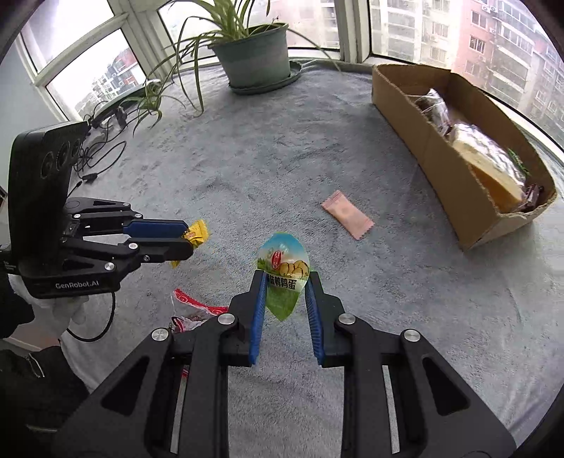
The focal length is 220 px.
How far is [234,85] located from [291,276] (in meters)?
0.389

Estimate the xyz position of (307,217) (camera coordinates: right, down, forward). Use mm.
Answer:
(22, -5, 198)

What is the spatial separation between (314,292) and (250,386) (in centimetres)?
10.9

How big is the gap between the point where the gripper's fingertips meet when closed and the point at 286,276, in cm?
2.0

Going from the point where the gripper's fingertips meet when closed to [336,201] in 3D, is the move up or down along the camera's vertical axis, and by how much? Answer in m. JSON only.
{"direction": "up", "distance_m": 0.056}

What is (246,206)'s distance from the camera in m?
0.218

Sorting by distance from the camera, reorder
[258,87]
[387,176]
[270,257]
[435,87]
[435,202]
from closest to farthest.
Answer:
1. [270,257]
2. [435,202]
3. [387,176]
4. [435,87]
5. [258,87]

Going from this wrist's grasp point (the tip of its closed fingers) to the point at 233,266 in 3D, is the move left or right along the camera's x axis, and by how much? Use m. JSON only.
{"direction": "left", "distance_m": 0.045}

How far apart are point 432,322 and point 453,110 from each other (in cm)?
32.2

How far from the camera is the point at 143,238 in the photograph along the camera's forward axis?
14.0 cm

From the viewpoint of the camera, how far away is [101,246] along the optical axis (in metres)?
0.111

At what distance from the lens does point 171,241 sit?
152 millimetres

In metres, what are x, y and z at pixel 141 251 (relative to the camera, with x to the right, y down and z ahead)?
(-0.103, 0.021, 0.132)

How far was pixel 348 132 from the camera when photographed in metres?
0.245

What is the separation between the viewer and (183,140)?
316 millimetres

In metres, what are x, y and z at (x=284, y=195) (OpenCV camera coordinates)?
(0.002, -0.028, 0.216)

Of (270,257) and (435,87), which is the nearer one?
(270,257)

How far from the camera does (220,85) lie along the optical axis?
16.28 inches

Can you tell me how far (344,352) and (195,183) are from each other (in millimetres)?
250

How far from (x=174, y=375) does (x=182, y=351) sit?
0.44 inches

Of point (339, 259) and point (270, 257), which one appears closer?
point (270, 257)

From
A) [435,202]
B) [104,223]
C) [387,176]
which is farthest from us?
[387,176]

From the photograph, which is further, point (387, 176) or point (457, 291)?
point (387, 176)

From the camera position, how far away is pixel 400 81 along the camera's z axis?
0.237m

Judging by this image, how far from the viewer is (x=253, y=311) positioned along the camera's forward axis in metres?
0.084

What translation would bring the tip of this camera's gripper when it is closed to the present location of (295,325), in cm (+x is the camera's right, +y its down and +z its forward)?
(0.8, 4.2, 2.4)

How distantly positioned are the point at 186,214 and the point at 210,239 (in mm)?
52
